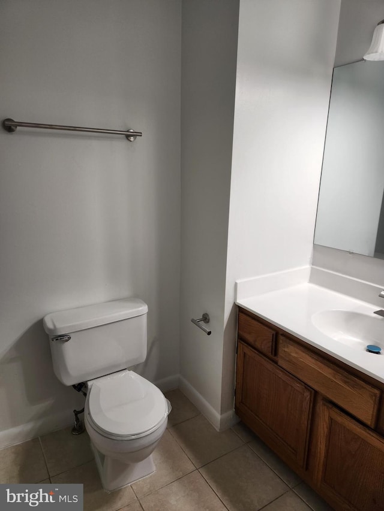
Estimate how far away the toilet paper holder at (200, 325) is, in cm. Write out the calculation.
Endpoints: (206, 313), (207, 335)
True size ≈ 12.2 cm
Size in pixels = √((207 - 206)² + (335 - 313)²) = 22 px
Focal length ≈ 340 px
Depth = focal length · true size / size in pixels = 340 · 12.2 / 22 = 188.5 cm
